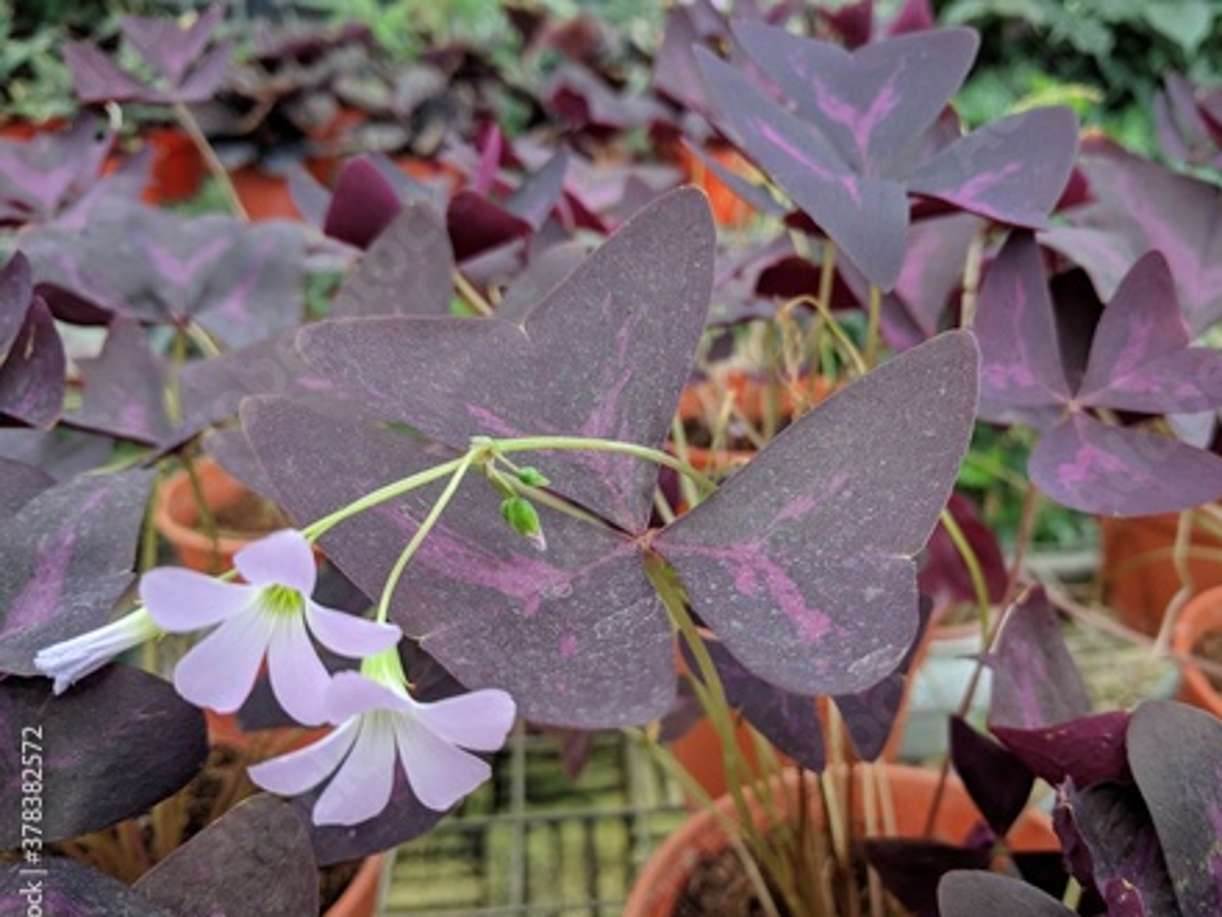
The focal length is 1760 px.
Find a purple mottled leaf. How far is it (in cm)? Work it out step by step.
Position in the image: (481, 576)
Edges: (243, 415), (670, 698)
Size in the image = √((670 - 243)² + (698 - 415)²) = 512 px
Actual size ≈ 6.0 cm
Depth = focal length × actual size / size in the image = 1760 × 6.0 / 512 = 20.6 cm
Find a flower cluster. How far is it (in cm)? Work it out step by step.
Position in the image: (301, 682)
Edges: (140, 598), (484, 771)
Size in the image = √((484 - 140)² + (771 - 598)²) = 385 px
Actual size ≈ 4.2 cm
Depth = focal length × actual size / size in the image = 1760 × 4.2 / 385 = 19.2 cm
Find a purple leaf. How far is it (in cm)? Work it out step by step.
Position in the image: (554, 359)
Edges: (334, 384), (704, 320)
Size in the image = √((704 - 334)² + (384 - 320)²) = 375 px
Actual size ≈ 4.8 cm
Depth = focal length × actual size / size in the image = 1760 × 4.8 / 375 = 22.5 cm
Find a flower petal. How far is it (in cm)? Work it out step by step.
Position in the image: (190, 598)
Edges: (140, 596), (251, 601)
Size in the image = √((251 - 140)² + (601 - 596)²) = 111 px
Actual size ≈ 1.2 cm
Depth = focal length × actual size / size in the image = 1760 × 1.2 / 111 = 19.0 cm
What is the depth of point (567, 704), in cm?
19.3
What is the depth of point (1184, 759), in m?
0.232
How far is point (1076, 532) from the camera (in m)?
0.708
